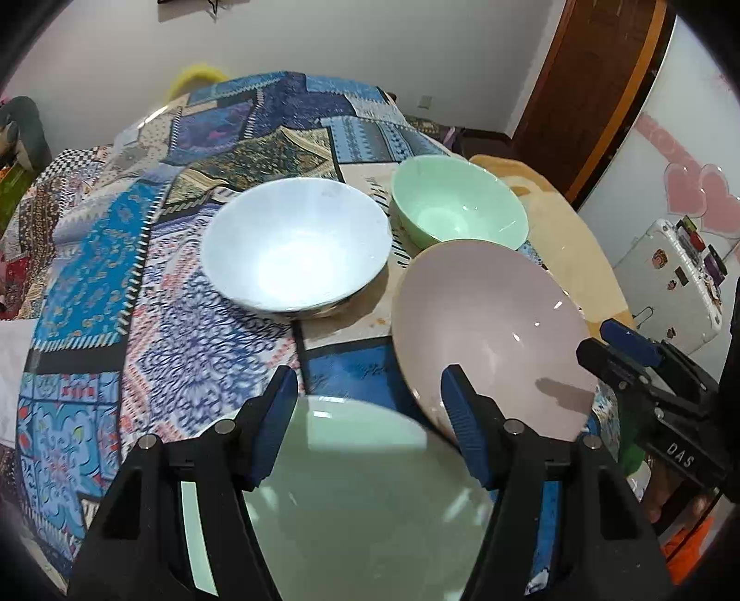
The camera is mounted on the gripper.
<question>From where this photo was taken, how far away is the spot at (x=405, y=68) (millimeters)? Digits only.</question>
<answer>1188</answer>
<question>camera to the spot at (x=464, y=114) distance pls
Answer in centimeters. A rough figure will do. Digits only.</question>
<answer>160</answer>
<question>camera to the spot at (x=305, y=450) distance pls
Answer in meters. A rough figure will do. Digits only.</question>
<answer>0.14</answer>
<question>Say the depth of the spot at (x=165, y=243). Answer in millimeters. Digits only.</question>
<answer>241</answer>
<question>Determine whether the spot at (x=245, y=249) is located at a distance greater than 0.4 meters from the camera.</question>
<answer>Nope.</answer>
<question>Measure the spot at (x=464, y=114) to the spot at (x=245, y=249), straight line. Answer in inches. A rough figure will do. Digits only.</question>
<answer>79</answer>
